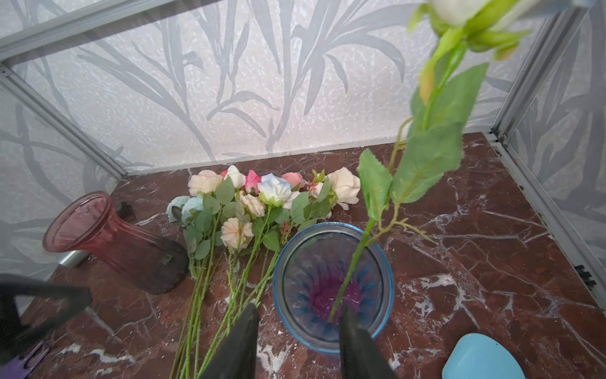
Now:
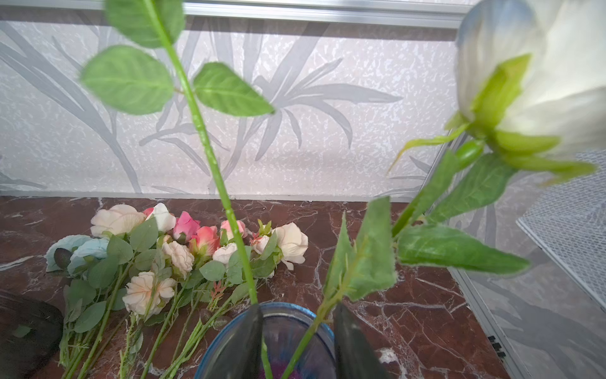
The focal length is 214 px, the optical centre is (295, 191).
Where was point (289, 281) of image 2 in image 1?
[346, 220]
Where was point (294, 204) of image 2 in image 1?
[346, 152]
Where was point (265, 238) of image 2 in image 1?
[320, 184]
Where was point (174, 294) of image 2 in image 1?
[255, 233]
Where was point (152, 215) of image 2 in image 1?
[228, 175]
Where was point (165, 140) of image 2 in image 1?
[226, 111]
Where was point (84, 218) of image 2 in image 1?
[182, 184]
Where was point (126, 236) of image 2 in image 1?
[213, 193]
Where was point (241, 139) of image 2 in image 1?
[289, 96]
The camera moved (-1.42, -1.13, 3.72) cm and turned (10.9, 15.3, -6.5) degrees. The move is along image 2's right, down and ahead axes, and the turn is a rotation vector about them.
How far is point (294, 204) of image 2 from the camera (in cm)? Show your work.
Same point in image 1: (346, 152)
Lens distortion: small
Without the rotation = (346, 152) rotated by (-10.9, -15.3, 6.5) degrees = (289, 196)
Shift in y = 196 - 204 = -8 px, too small to triangulate
Depth by eye ~ 56.6 cm
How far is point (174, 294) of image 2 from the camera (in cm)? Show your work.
Same point in image 1: (255, 233)
Lens distortion: small, but non-square pixels can throw off triangulation
Depth by eye ~ 35.2 cm
